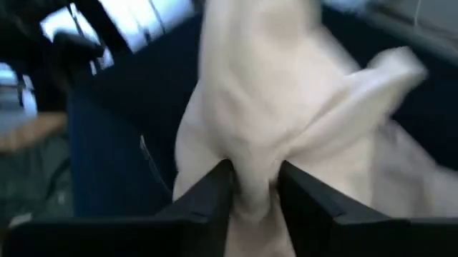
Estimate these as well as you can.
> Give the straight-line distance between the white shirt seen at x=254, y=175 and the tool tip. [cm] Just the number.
1.5
